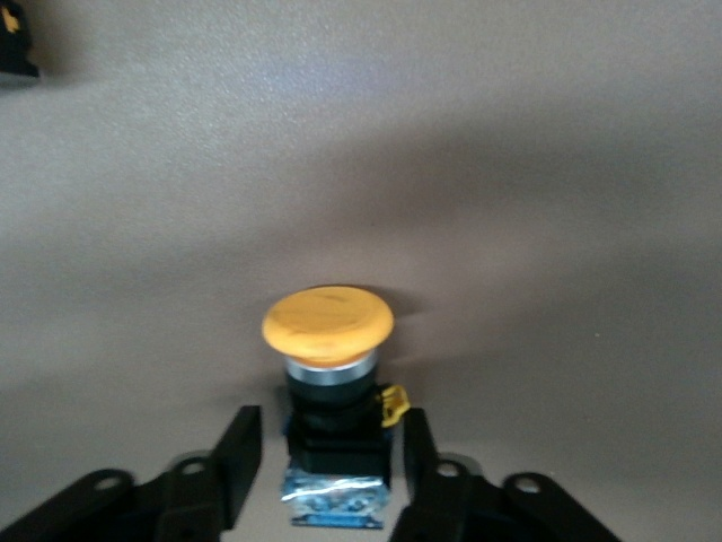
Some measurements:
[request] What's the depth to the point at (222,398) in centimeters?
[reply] 16.7 cm
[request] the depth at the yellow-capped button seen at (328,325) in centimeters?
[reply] 12.2 cm
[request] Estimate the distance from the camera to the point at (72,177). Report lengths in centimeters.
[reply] 14.5 cm
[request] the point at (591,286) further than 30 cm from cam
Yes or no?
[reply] no
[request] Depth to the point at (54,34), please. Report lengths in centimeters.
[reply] 13.1 cm
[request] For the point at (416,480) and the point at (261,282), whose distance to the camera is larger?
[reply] the point at (261,282)
